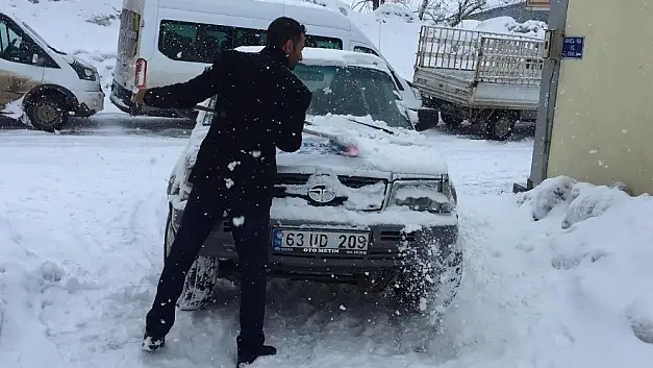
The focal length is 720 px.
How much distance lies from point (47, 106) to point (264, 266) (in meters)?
8.80

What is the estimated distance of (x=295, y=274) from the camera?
4192 millimetres

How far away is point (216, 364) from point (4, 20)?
30.6ft

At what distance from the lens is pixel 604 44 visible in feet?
22.0

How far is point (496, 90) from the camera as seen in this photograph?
45.6ft

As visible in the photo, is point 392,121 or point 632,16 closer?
point 392,121

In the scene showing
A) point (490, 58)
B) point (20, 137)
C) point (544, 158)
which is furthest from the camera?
point (490, 58)

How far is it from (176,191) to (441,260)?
163 centimetres

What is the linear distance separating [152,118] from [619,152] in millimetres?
10031

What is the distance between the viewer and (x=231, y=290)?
5.07 metres

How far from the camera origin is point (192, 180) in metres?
3.84

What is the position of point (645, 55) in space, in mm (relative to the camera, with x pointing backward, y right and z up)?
(-6265, 2781, 1118)

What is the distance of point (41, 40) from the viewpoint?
38.1ft

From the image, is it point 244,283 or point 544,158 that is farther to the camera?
point 544,158

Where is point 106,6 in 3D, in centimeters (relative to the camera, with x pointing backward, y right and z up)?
(-2091, -643, 518)

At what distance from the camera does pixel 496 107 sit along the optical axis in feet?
45.8

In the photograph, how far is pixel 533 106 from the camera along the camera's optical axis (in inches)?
562

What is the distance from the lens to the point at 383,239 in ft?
13.5

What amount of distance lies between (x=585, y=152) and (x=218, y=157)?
174 inches

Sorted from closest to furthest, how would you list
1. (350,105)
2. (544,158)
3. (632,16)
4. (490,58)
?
1. (350,105)
2. (632,16)
3. (544,158)
4. (490,58)

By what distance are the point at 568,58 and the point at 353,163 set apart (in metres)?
3.86

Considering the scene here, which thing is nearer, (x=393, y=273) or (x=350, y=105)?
(x=393, y=273)

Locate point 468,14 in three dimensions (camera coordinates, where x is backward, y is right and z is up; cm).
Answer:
(-2940, 581, 696)
